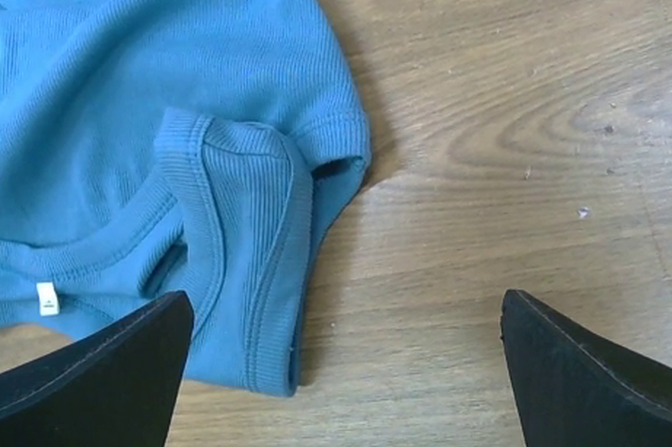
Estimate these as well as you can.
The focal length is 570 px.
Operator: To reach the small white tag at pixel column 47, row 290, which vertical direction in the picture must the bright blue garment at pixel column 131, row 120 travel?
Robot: down
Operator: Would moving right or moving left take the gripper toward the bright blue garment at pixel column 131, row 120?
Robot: left
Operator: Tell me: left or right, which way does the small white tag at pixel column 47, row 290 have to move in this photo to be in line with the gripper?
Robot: right
